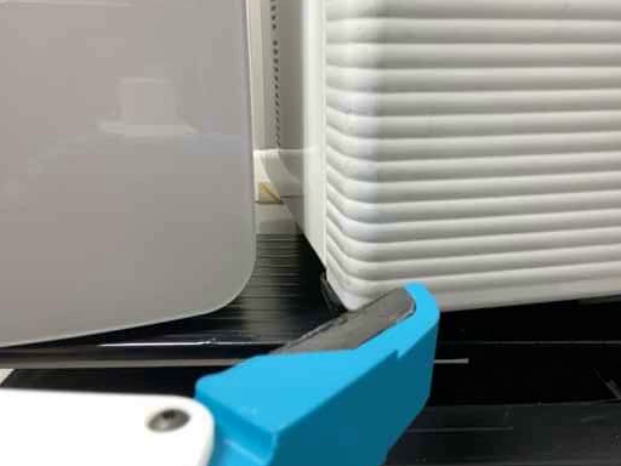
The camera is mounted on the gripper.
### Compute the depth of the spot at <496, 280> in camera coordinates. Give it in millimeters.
205 millimeters or so.

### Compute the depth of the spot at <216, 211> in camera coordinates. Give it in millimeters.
230 millimeters or so.

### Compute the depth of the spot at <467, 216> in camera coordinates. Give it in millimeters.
194 millimeters or so.

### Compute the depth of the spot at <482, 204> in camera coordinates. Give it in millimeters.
192 millimeters or so.

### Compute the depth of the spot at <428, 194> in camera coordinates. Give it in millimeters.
190 millimeters or so.

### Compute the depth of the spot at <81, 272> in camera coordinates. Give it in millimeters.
227 millimeters or so.

